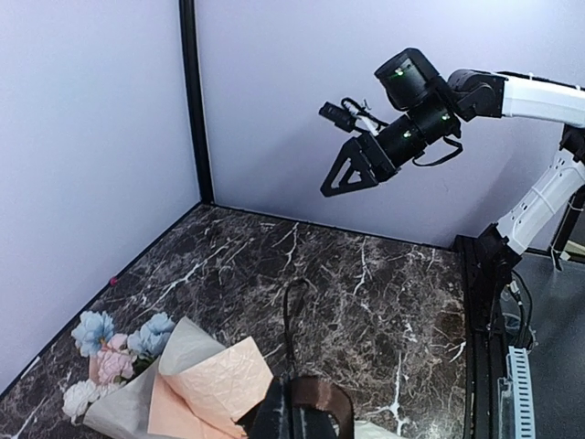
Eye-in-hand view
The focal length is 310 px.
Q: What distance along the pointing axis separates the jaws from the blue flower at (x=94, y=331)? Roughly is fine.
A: 8 in.
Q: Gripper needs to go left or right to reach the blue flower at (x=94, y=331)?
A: Left.
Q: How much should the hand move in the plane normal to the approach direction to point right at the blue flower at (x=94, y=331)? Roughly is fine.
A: 10 in to the left, 8 in down.
